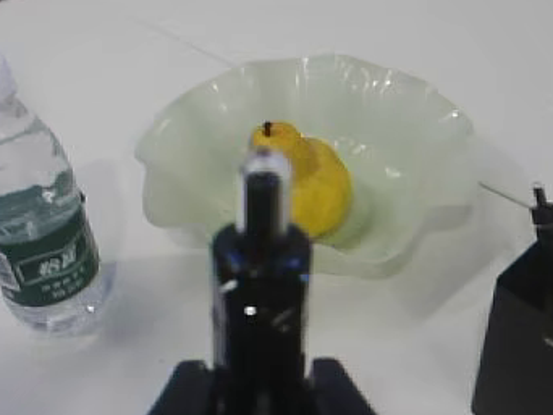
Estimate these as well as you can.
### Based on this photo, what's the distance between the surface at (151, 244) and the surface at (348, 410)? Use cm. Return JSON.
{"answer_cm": 44.7}

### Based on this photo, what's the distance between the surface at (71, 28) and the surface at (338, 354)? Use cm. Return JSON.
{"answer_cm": 47.3}

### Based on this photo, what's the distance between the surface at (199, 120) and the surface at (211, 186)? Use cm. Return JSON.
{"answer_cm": 4.9}

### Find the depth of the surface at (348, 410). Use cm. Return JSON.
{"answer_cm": 9.9}

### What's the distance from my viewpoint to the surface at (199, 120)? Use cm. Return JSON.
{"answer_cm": 56.8}

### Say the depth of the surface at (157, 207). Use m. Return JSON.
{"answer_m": 0.491}

